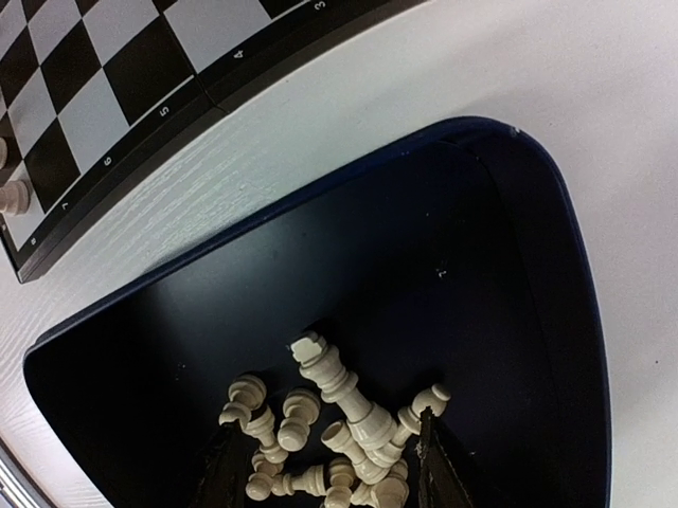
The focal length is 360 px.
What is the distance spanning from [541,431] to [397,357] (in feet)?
0.279

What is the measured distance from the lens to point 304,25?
0.340ft

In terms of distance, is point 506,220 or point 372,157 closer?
point 372,157

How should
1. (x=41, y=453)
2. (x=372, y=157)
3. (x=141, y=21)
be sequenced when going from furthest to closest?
(x=41, y=453) → (x=141, y=21) → (x=372, y=157)

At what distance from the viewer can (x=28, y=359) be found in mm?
96

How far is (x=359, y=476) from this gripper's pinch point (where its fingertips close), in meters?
0.067

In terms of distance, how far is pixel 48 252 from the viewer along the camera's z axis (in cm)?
13.5

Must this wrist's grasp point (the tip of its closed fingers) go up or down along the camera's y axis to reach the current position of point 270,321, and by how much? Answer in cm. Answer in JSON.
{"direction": "up", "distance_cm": 2.6}

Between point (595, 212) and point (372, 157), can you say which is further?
point (595, 212)

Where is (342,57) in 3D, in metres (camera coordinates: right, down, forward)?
(0.004, -0.070, 0.117)

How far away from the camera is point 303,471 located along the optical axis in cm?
15.3

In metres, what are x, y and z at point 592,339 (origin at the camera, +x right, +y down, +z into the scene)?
(0.065, 0.021, 0.073)

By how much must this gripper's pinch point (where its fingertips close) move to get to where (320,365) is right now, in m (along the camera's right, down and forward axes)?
(-0.003, -0.012, 0.035)

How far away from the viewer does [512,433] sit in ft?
0.459

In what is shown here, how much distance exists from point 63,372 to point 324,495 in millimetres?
137

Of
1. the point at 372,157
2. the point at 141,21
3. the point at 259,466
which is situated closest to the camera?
the point at 372,157

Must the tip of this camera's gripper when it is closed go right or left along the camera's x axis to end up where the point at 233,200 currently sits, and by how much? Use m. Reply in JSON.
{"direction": "left", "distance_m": 0.036}

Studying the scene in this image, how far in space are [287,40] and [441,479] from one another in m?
0.135

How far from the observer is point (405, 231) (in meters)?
0.127

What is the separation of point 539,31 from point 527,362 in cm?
13.4

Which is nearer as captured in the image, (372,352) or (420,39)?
(420,39)

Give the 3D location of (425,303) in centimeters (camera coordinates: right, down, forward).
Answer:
(3.5, 1.8, 13.2)

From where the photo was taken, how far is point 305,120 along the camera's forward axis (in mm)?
124

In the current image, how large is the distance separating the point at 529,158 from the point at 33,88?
0.196 meters

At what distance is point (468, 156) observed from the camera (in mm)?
120

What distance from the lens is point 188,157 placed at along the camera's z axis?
13.2 cm

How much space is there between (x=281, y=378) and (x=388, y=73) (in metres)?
0.127
